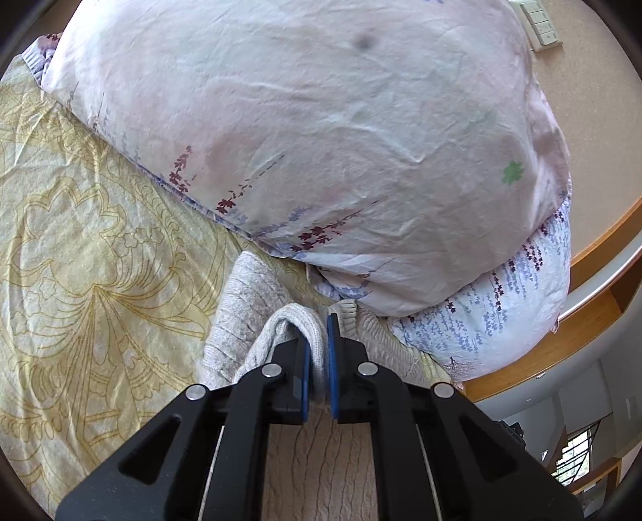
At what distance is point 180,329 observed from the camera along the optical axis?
0.393 feet

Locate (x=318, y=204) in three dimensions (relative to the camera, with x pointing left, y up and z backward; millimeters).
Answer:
(1, 34, -142)

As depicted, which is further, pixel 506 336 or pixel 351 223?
pixel 506 336

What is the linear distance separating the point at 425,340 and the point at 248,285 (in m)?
0.330

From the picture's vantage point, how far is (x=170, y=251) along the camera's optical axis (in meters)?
0.133

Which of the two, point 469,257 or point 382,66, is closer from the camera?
point 382,66

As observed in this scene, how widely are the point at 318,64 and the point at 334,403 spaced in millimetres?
132

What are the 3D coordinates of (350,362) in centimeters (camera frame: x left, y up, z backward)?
(-1.1, -3.8, -8.6)

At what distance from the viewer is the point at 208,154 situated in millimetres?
112

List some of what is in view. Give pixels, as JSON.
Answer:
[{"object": "beige cable-knit sweater", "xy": [244, 308]}, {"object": "yellow patterned bedspread", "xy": [92, 249]}, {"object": "wooden headboard ledge", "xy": [581, 328]}, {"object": "light switch", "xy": [541, 24]}]

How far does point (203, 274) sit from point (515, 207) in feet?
0.824

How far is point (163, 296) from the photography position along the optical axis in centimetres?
11.9

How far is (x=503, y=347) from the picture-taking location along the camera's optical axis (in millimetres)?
357

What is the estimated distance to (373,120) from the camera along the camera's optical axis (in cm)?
10.3

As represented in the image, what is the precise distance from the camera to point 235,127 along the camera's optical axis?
102 mm

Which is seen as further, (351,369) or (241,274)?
(241,274)

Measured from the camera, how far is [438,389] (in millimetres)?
65

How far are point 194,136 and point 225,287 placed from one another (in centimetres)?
9.1
